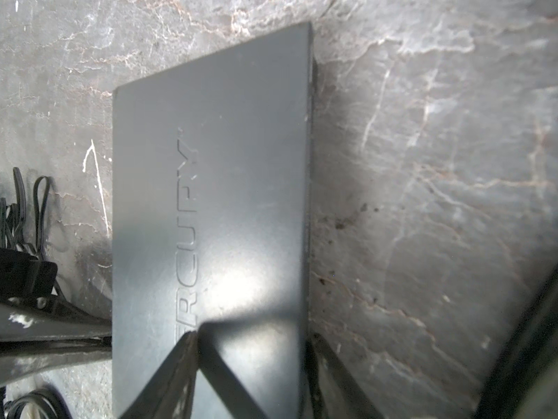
The distance between the lens and the switch @ [223, 163] is 3.4 inches.
Checking the point at [73, 30] against the point at [160, 236], the one with less depth is the point at [160, 236].
Measured point to point, the point at [527, 103] and the switch @ [223, 163] are 3.7 inches apart.
The distance from the camera to the point at [245, 392] is 3.3 inches.
Along the camera's viewing axis, the point at [221, 101] is 3.5 inches out.
The point at [527, 103] sits 3.0 inches from the camera.
